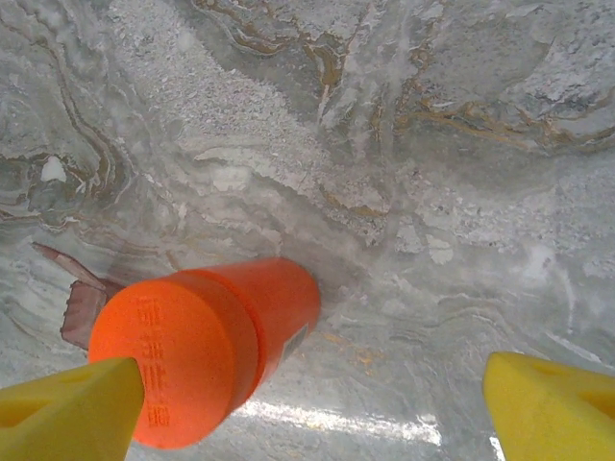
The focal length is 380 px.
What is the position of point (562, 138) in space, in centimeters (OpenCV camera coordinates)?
(12.4, -4.5, 18.2)

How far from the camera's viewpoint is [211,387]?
106 mm

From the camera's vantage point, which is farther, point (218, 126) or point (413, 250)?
point (218, 126)

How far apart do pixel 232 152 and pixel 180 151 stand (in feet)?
0.116

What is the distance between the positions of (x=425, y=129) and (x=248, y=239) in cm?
11.6

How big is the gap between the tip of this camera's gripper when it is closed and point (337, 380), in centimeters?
12.4

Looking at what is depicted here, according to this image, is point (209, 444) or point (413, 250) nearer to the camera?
point (413, 250)

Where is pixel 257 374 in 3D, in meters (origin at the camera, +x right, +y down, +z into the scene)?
(-0.017, 0.047, 0.123)

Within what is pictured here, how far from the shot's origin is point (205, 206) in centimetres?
22.8

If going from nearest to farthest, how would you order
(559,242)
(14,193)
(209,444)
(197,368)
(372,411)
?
(197,368), (559,242), (372,411), (209,444), (14,193)

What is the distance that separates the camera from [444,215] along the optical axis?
194 millimetres

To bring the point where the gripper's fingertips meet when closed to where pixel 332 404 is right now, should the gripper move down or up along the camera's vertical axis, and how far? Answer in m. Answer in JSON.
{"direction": "down", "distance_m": 0.061}

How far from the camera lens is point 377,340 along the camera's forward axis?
0.202m

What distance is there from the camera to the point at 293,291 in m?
0.171

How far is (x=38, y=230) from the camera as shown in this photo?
258mm

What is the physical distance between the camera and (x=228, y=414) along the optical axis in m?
0.110

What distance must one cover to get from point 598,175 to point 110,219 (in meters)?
0.277

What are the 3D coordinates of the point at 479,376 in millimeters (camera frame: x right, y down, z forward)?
(87, 74, 189)

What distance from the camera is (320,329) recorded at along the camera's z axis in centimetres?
20.9

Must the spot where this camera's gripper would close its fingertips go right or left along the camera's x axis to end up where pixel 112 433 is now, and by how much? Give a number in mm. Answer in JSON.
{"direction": "left", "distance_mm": 44}

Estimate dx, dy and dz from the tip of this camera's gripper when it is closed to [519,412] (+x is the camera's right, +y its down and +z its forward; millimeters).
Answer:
(44, 3, -14)

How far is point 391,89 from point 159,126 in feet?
0.473

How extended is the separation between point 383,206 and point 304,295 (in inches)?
2.54

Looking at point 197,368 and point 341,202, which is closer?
point 197,368

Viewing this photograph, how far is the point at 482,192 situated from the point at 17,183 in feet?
0.999

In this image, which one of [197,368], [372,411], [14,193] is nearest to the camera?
[197,368]

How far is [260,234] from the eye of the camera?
0.718ft
